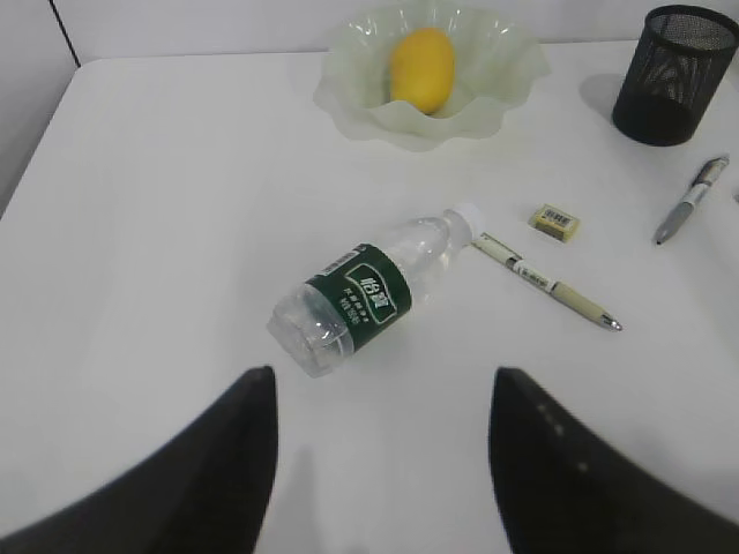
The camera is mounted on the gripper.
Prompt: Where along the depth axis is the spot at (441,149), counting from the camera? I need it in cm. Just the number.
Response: 54.8

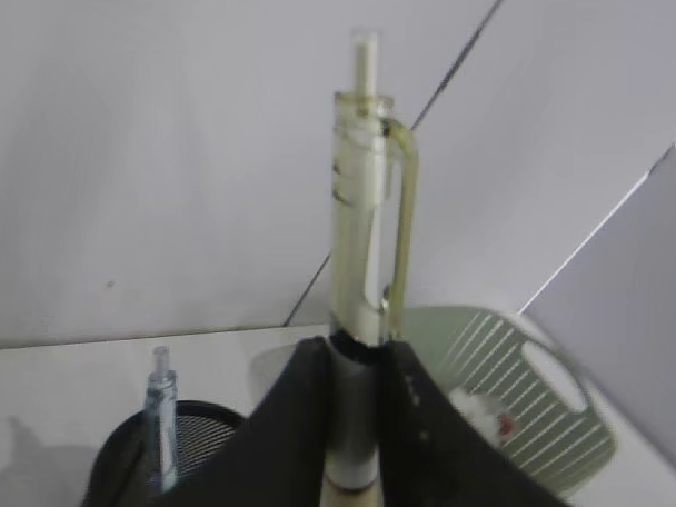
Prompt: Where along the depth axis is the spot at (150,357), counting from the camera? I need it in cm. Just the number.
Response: 38.0

